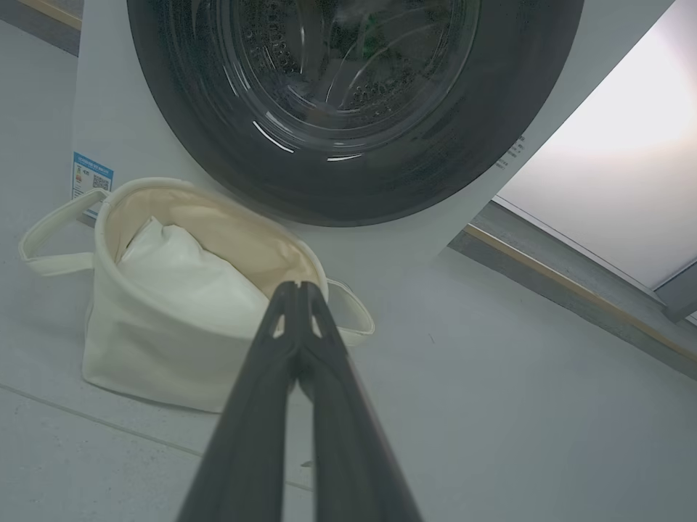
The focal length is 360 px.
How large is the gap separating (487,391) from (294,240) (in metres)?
0.643

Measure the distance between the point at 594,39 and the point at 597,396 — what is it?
1.123m

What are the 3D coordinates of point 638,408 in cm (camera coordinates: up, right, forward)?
(-48.7, 95.1, 126.3)

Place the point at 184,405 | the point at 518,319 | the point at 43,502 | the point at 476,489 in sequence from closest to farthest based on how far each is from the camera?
the point at 43,502
the point at 184,405
the point at 476,489
the point at 518,319

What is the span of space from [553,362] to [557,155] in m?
0.840

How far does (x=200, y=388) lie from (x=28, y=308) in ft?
0.964

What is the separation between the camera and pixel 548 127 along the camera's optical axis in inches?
19.07

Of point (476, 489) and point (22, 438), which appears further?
point (476, 489)

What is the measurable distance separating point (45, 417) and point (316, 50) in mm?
589

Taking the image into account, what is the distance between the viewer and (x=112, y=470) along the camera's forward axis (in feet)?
1.339

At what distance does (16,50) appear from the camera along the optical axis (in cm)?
89.0

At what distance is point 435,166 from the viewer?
0.483 m

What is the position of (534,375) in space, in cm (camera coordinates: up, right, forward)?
(-32.5, 51.7, 107.4)

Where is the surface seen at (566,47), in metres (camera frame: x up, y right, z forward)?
(0.228, 0.232, 0.395)

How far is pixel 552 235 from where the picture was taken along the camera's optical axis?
1.725 metres

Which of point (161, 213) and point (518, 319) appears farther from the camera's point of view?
point (518, 319)

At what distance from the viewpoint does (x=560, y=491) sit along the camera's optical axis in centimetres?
81.4

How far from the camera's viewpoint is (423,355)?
879 millimetres

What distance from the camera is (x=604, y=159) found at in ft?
5.002

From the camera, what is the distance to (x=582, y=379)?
1213mm

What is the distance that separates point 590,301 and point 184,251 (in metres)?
1.611

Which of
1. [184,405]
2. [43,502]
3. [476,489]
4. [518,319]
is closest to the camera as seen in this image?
[43,502]

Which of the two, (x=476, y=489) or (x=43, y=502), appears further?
(x=476, y=489)
